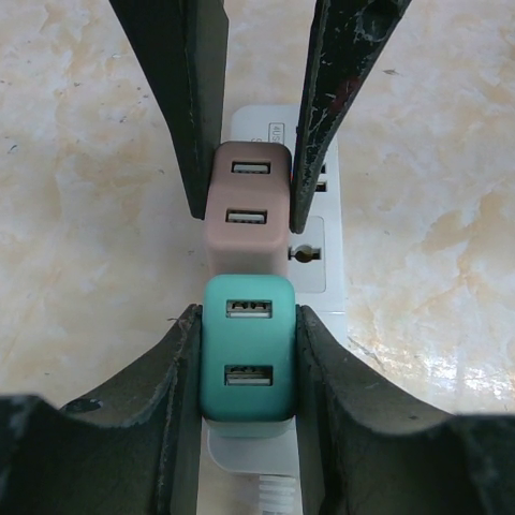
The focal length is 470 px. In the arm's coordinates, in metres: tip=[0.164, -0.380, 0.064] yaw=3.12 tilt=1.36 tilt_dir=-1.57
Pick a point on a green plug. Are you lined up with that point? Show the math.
Green plug: pixel (246, 370)
Going straight down, the gripper lands at: (250, 317)
Offset right in the image: about 0.000 m
Offset up in the image: about -0.023 m
Image right, in the arm's axes = (cos(yaw), sin(yaw)) = (cos(3.12), sin(3.12)) = (-1.000, 0.022)
Image up, in the arm's axes = (-sin(yaw), cos(yaw)) = (-0.022, -1.000)
Move = offset right * image right + offset up * image up = 0.000 * (-1.000, 0.022) + (-0.023) * (-0.022, -1.000) = (0.001, 0.023) m
Goal = tip + move = (0.164, -0.380) + (0.001, 0.023) = (0.165, -0.357) m
Distance to move = sqrt(0.001^2 + 0.023^2) = 0.023 m
Lined up (within 0.02 m)? 0.023 >= 0.02, so no
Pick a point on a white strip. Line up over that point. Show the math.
White strip: pixel (320, 274)
Going straight down, the gripper lands at: (250, 317)
Offset right in the image: about 0.027 m
Offset up in the image: about 0.035 m
Image right, in the arm's axes = (cos(yaw), sin(yaw)) = (cos(3.12), sin(3.12)) = (-1.000, 0.022)
Image up, in the arm's axes = (-sin(yaw), cos(yaw)) = (-0.022, -1.000)
Move = offset right * image right + offset up * image up = 0.027 * (-1.000, 0.022) + 0.035 * (-0.022, -1.000) = (-0.028, -0.034) m
Goal = tip + move = (0.164, -0.380) + (-0.028, -0.034) = (0.136, -0.414) m
Distance to move = sqrt((-0.028)^2 + (-0.034)^2) = 0.044 m
Lined up before the move (within 0.02 m)? 0.044 >= 0.02, so no
